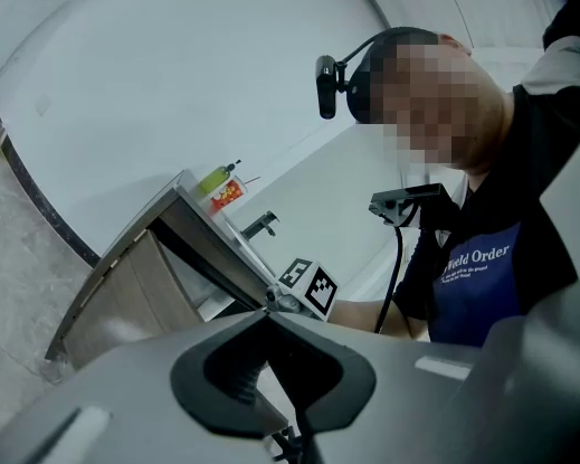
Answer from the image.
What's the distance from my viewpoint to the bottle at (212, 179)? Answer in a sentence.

I'd say 597 millimetres.

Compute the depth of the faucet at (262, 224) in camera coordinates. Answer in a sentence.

That's 776 millimetres.

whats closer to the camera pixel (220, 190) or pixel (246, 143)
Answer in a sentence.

The closer one is pixel (220, 190).

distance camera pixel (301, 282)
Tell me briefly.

222 millimetres.

